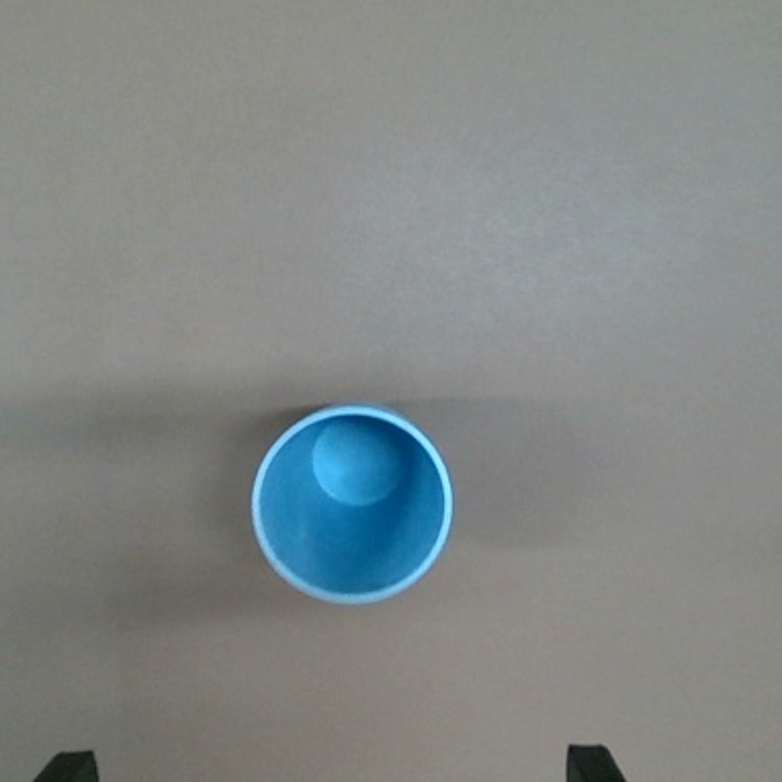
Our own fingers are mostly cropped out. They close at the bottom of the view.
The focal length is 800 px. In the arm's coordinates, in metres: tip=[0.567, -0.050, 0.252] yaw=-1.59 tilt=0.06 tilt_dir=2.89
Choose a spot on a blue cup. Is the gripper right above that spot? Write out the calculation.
Blue cup: pixel (351, 486)
Where the gripper would land: (366, 509)
Error right in the picture ≈ -0.008 m
Error up in the picture ≈ 0.011 m
Picture right, in the arm's axes = (cos(yaw), sin(yaw)) = (cos(-1.59), sin(-1.59)) = (-0.019, -1.000)
Picture up, in the arm's axes = (-sin(yaw), cos(yaw)) = (1.000, -0.019)
Move = error right × picture right + error up × picture up = -0.008 × (-0.019, -1.000) + 0.011 × (1.000, -0.019) = (0.011, 0.008) m
Target = tip + move = (0.567, -0.050) + (0.011, 0.008) = (0.578, -0.042) m
Length of the move = √(0.011² + 0.008²) = 0.014 m
Lined up (within 0.02 m)? 0.014 < 0.02, so yes
